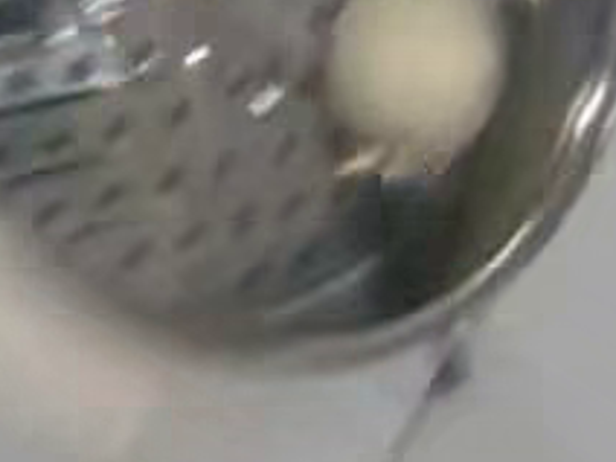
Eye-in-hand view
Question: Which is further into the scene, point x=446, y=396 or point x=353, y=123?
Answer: Point x=446, y=396.

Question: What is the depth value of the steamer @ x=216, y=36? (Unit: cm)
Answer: Estimated at 36.5 cm.

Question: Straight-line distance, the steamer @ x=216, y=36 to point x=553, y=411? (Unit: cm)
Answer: Roughly 35.2 cm in a straight line.

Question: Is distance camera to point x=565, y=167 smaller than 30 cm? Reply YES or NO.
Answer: NO.

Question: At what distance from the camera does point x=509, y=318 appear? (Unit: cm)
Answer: Roughly 61.5 cm from the viewpoint.

